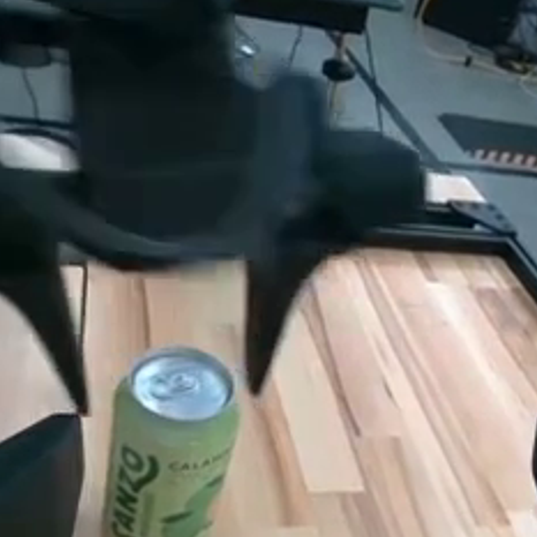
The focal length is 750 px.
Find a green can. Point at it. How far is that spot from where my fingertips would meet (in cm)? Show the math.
Where the fingertips would meet: at (321, 439), depth ~ 10.9 cm
Green can: at (174, 425), depth ~ 35.8 cm
Forward = object depth - fingertip depth = 35.8 - 10.9 = 24.9 cm
Right of the fingertips ~ -4.7 cm
Down from the fingertips ~ 3.5 cm
Straight-line distance = sqrt(forward**2 + right**2 + down**2) = sqrt(24.9**2 + (-4.7)**2 + 3.5**2) = 25.6 cm
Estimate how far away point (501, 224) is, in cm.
82.1
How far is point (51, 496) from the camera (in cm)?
9.3
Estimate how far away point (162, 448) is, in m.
0.363
